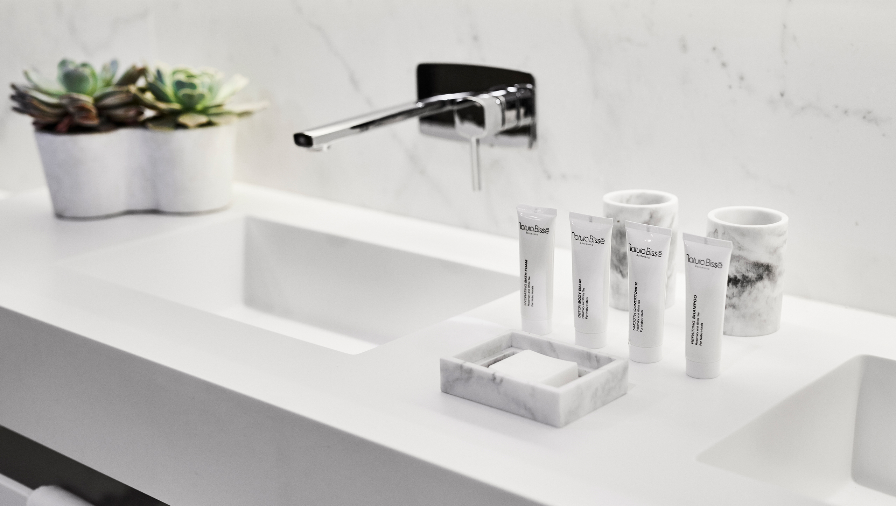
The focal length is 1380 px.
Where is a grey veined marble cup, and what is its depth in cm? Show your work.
Position in the image: (752, 267)
Edges: (748, 206), (757, 335)
Size in the image = sqrt((757 - 748)^2 + (335 - 206)^2) = 129 px
True size: about 11.2 cm
Depth = focal length * true size / size in the image = 1380 * 11.2 / 129 = 119.8 cm
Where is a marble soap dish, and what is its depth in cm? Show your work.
Position in the image: (535, 395)
Edges: (442, 372), (626, 386)
Size in the image = sqrt((626 - 442)^2 + (386 - 372)^2) = 185 px
True size: about 14.5 cm
Depth = focal length * true size / size in the image = 1380 * 14.5 / 185 = 108.2 cm
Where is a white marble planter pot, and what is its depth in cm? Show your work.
Position in the image: (137, 171)
Edges: (44, 173), (232, 167)
Size in the image = sqrt((232 - 44)^2 + (173 - 167)^2) = 188 px
True size: about 21.3 cm
Depth = focal length * true size / size in the image = 1380 * 21.3 / 188 = 156.4 cm
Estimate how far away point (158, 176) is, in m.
1.580
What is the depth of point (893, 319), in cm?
124.8
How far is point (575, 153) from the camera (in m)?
1.398
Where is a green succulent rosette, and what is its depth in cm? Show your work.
Position in the image: (79, 98)
Edges: (12, 99), (134, 96)
Size in the image = sqrt((134 - 12)^2 + (99 - 96)^2) = 122 px
True size: about 13.5 cm
Depth = focal length * true size / size in the image = 1380 * 13.5 / 122 = 152.7 cm
